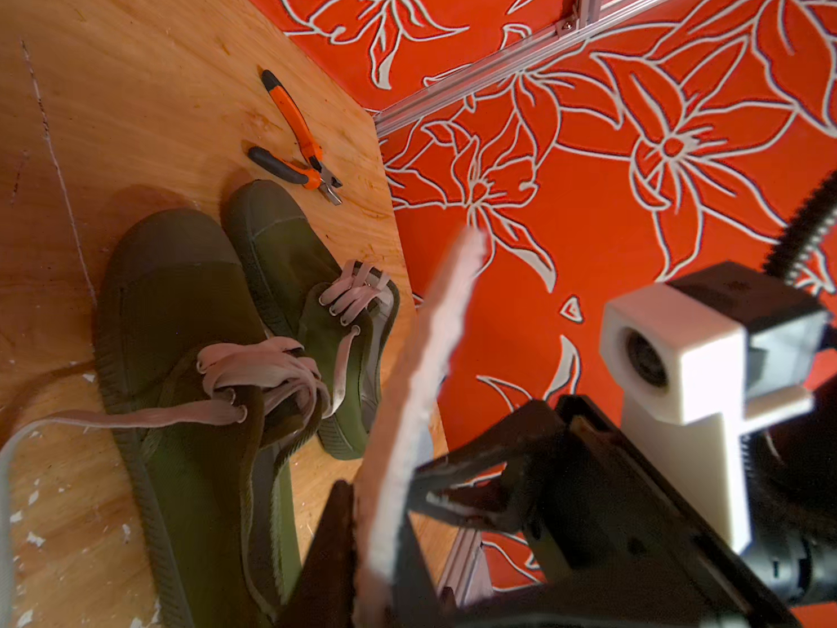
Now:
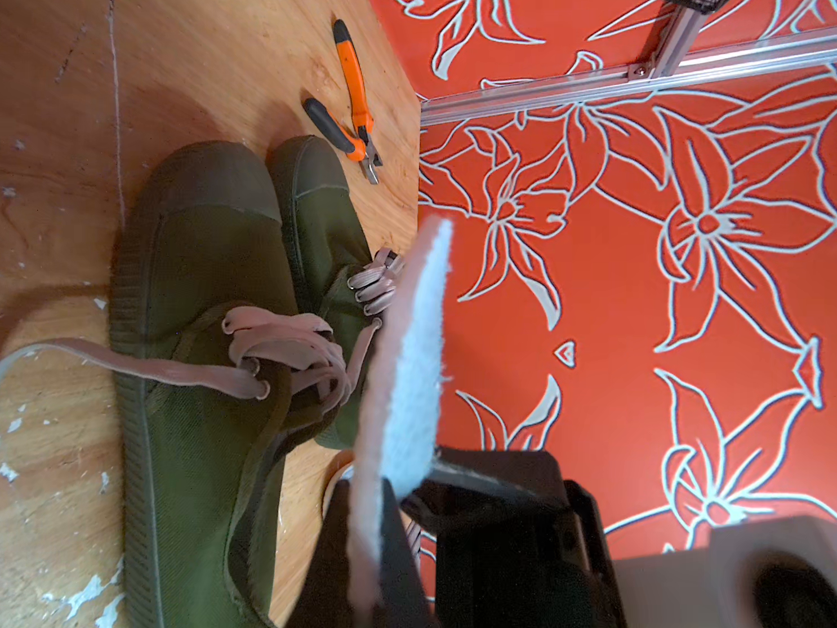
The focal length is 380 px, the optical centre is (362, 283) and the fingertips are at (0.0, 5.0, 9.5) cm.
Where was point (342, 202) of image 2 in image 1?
[299, 230]
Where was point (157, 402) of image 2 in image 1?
[151, 448]
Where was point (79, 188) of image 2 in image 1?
[49, 285]
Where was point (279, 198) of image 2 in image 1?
[235, 243]
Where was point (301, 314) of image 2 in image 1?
[270, 339]
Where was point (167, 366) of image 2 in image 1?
[148, 413]
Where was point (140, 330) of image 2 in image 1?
[123, 389]
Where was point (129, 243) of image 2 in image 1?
[101, 319]
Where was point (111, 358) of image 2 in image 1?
[101, 419]
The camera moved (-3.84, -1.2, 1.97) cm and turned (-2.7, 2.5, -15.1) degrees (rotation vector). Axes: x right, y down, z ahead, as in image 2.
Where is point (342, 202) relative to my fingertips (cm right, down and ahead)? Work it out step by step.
Same point in image 1: (299, 230)
Lens distortion: small
With the camera's turn undone = (299, 230) rotated by (2.7, -2.5, 15.1) degrees = (300, 194)
Disparity in x = 300 - 342 = -42 px
Pixels from centre = 300 - 362 = -62 px
Depth = (focal length * move right - pixels from centre * move ahead) / disparity = (380 * (-3.84) - (-62) * 1.97) / (-42) = (-1459.2 - (-122.14)) / (-42) = -1337.06 / (-42) = 31.8 cm
Right of the camera ≈ -1.7 cm
Down from the camera ≈ -6.3 cm
From the fingertips = (right, down, depth) - fingertips = (-1.7, -6.3, 31.8) - (0.0, 5.0, 9.5) = (-1.7, -11.3, 22.3) cm
If I closed now, would that point be between the fingertips? no
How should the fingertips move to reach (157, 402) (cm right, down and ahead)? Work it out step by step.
Same point in image 1: (151, 448)
Lens distortion: small
With the camera's turn undone = (151, 448) rotated by (2.7, -2.5, 15.1) degrees = (98, 369)
Disparity in x = 98 - 157 = -59 px
Pixels from centre = 98 - 362 = -264 px
Depth = (focal length * move right - pixels from centre * move ahead) / disparity = (380 * (-3.84) - (-264) * 1.97) / (-59) = (-1459.2 - (-520.08)) / (-59) = -939.12 / (-59) = 15.9 cm
Right of the camera ≈ -8.6 cm
Down from the camera ≈ 4.7 cm
From the fingertips = (right, down, depth) - fingertips = (-8.6, 4.7, 15.9) - (0.0, 5.0, 9.5) = (-8.6, -0.3, 6.4) cm
If I closed now, would that point be between the fingertips? no
